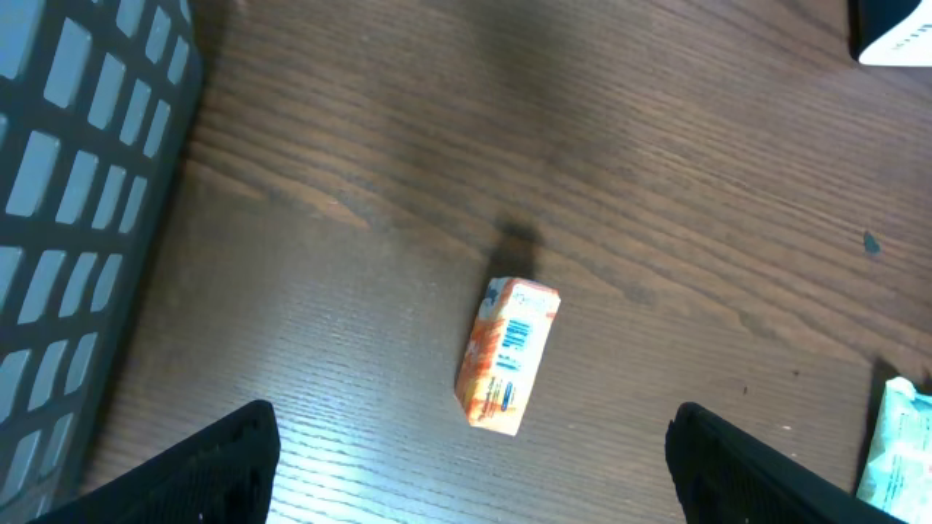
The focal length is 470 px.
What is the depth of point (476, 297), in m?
0.28
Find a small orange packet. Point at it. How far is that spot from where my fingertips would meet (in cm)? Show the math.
Where the fingertips would meet: at (464, 430), depth ≈ 9.5 cm
Small orange packet: at (519, 306), depth ≈ 23.2 cm
Ahead = object depth - fingertip depth = 23.2 - 9.5 = 13.7 cm
Right of the fingertips ≈ 2.5 cm
Down from the fingertips ≈ -1.2 cm
Straight-line distance = √(ahead² + right² + down²) = √(13.7² + 2.5² + (-1.2)²) = 14.0 cm
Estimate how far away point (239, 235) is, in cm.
26.6
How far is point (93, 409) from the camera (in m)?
0.24
